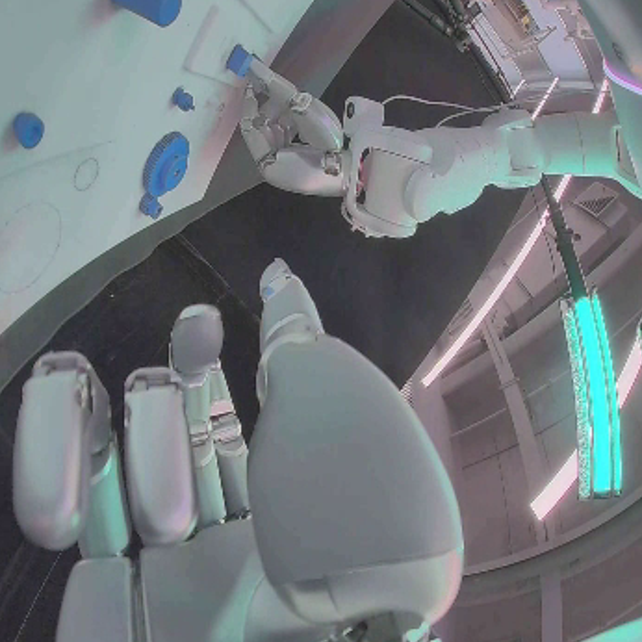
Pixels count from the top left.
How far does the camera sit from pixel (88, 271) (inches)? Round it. I'd estimate 8 inches.
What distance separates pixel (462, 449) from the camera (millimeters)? That's 2648 millimeters.
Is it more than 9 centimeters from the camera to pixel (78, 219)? yes
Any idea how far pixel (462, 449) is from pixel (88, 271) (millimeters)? My estimate is 3393 millimeters.
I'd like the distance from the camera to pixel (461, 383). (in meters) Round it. It's roughly 2.97 meters from the lens.
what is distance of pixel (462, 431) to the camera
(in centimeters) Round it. 270 centimeters.
